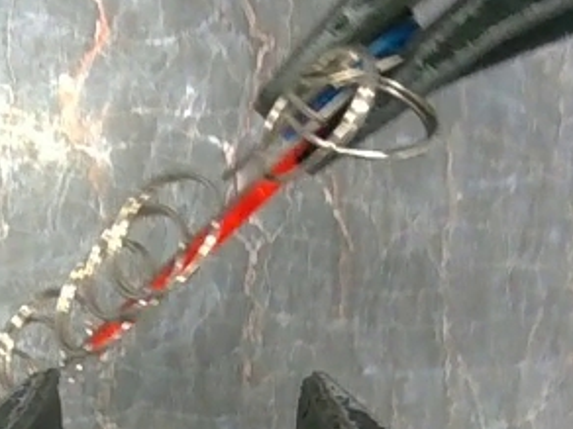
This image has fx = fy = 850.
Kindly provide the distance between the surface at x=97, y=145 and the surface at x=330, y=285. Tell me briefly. About 0.106 m.
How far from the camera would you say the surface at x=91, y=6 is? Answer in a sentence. It's 0.319 m away.
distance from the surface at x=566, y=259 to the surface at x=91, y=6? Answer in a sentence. I'd say 0.229 m.
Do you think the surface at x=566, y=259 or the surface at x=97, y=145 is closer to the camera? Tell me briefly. the surface at x=97, y=145
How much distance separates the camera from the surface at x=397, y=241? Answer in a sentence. The surface at x=397, y=241 sits about 0.355 m away.
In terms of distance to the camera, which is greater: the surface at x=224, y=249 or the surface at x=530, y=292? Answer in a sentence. The surface at x=530, y=292, it's more distant.
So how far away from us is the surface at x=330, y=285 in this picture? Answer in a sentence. That's 0.340 m.
